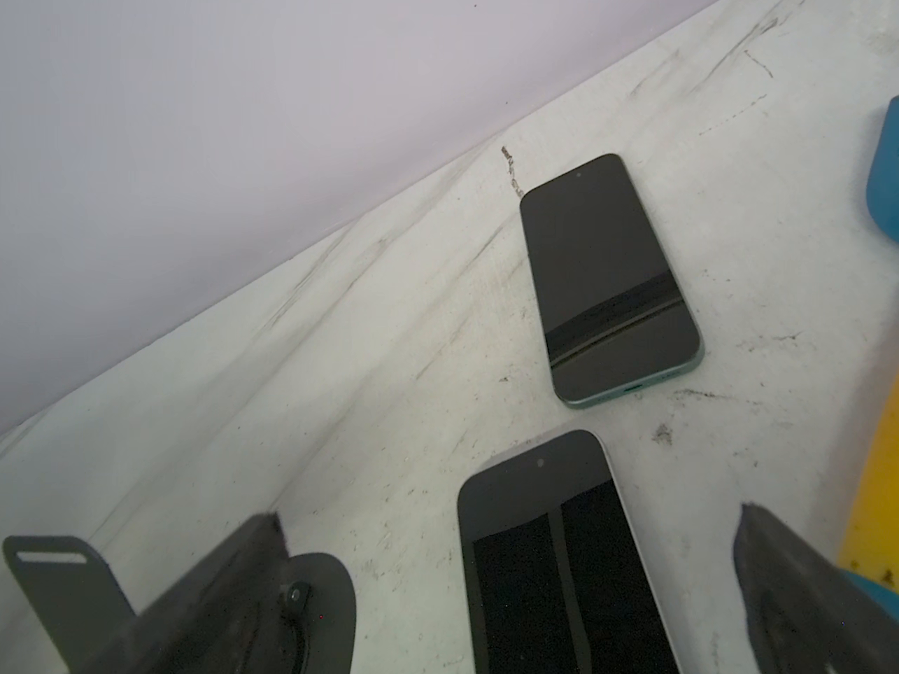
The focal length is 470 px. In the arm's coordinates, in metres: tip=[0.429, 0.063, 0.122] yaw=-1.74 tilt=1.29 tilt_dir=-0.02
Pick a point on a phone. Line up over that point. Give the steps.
Phone: at (563, 611)
Going straight down, the gripper lands at: (641, 630)
Offset right in the picture ≈ -0.026 m
Offset up in the picture ≈ 0.007 m
Picture right, in the arm's axes = (cos(yaw), sin(yaw)) = (cos(-1.74), sin(-1.74)) = (-0.168, -0.986)
Picture up, in the arm's axes = (-sin(yaw), cos(yaw)) = (0.986, -0.168)
Move = offset right × picture right + offset up × picture up = -0.026 × (-0.168, -0.986) + 0.007 × (0.986, -0.168) = (0.011, 0.024) m
New position = tip + move = (0.429, 0.063) + (0.011, 0.024) = (0.440, 0.087) m
Distance to move = √(0.011² + 0.024²) = 0.026 m
Lined up to begin with (within 0.02 m)? 0.026 ≥ 0.02, so no
